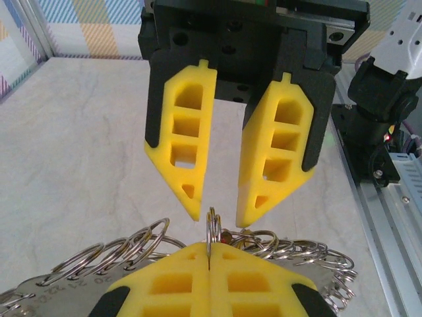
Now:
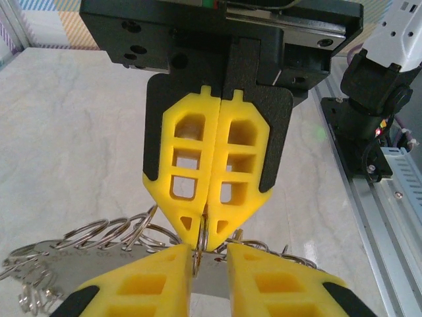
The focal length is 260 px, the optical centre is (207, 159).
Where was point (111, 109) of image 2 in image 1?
[128, 115]
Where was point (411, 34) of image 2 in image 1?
[417, 42]
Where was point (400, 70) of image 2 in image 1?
[406, 78]
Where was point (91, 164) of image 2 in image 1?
[110, 166]
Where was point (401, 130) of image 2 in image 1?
[411, 136]
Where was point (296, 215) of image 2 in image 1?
[303, 217]
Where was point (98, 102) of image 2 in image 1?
[116, 108]
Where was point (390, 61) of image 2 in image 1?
[396, 68]
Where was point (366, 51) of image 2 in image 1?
[373, 58]
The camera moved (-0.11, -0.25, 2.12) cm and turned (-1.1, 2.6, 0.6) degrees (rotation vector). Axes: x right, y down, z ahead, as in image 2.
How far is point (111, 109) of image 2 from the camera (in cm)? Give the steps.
Match in image 1: (128, 115)
Lens distortion: small
Without the rotation = (128, 115) rotated by (1.1, -2.6, -0.6) degrees = (114, 110)
Disparity in x = 114 - 111 = 3 px, too small to triangulate
Depth by eye ≈ 50.5 cm
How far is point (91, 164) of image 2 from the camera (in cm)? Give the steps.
Match in image 1: (110, 166)
Lens distortion: small
Without the rotation = (110, 166) rotated by (1.1, -2.6, -0.6) degrees = (96, 162)
Disparity in x = 96 - 91 = 5 px, too small to triangulate
Depth by eye ≈ 41.5 cm
